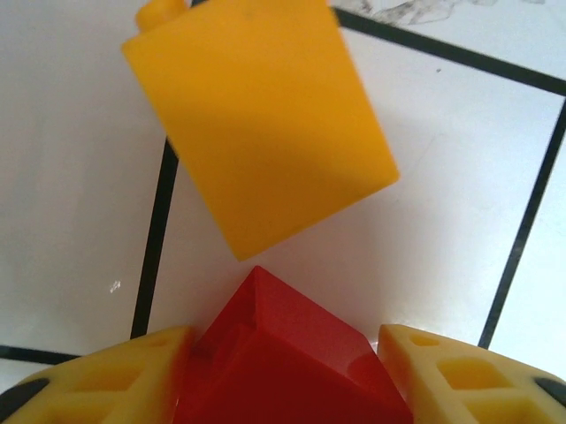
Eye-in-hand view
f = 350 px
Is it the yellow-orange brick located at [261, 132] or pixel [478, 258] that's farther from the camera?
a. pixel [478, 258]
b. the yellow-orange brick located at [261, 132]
a. pixel [478, 258]
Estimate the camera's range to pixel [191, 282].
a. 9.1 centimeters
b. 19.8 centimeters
a. 9.1 centimeters
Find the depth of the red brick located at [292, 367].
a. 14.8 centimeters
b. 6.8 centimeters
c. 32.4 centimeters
b. 6.8 centimeters
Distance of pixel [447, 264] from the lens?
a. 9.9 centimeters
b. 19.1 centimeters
a. 9.9 centimeters
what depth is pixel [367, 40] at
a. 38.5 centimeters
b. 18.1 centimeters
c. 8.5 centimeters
c. 8.5 centimeters
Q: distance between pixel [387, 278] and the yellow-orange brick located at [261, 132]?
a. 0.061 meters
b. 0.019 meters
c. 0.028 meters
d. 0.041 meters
a. 0.061 meters
